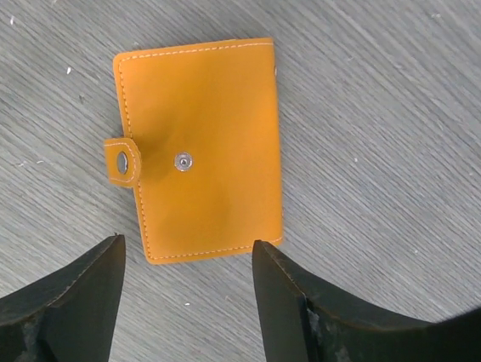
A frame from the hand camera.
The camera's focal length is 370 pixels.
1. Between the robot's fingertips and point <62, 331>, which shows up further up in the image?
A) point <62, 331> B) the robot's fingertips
B)
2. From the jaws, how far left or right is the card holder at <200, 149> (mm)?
right: 7 millimeters
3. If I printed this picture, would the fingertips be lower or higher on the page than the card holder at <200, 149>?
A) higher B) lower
B)
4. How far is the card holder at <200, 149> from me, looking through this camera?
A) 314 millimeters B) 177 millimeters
B)
